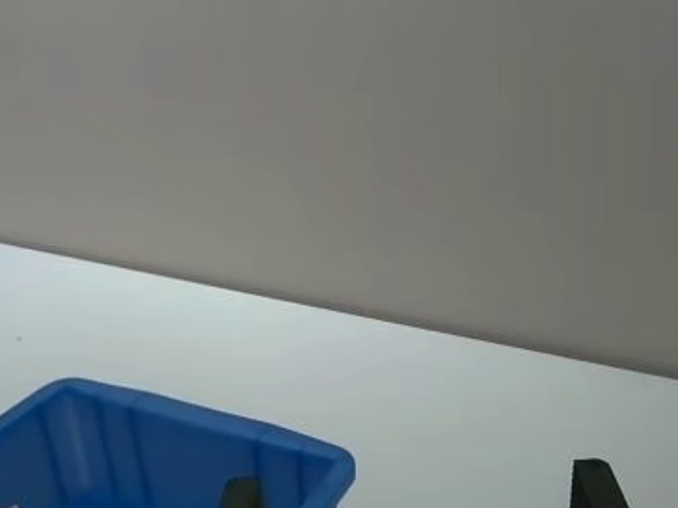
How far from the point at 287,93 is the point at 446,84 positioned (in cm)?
12.2

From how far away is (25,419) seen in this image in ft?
1.227

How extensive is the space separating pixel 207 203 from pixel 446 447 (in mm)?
300

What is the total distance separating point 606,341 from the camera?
0.522 m

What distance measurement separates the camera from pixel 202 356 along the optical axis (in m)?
0.550

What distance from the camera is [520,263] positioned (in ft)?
1.732

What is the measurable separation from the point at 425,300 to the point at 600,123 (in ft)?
0.626

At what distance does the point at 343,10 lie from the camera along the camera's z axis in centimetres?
51.2

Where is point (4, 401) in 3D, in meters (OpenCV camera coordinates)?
(-0.226, 0.101, 0.509)

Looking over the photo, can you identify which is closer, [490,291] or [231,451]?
[231,451]

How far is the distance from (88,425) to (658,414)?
35.0cm

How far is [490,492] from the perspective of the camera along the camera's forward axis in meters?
0.405

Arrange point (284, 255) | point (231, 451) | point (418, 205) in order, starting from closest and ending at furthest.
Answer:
point (231, 451), point (418, 205), point (284, 255)

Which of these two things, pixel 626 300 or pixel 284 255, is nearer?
pixel 626 300

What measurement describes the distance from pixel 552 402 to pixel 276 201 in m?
0.266

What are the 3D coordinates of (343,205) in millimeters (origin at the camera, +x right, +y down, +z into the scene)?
(5, -37, 572)

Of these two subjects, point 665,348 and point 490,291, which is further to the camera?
point 490,291

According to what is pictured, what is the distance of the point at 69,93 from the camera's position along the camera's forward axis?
63.8cm

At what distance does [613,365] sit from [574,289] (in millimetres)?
67

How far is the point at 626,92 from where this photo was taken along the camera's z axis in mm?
454

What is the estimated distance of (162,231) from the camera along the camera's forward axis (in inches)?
25.97

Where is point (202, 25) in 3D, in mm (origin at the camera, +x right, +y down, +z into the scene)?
(-100, -168, 561)

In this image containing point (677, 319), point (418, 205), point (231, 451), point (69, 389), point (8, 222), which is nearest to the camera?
point (231, 451)
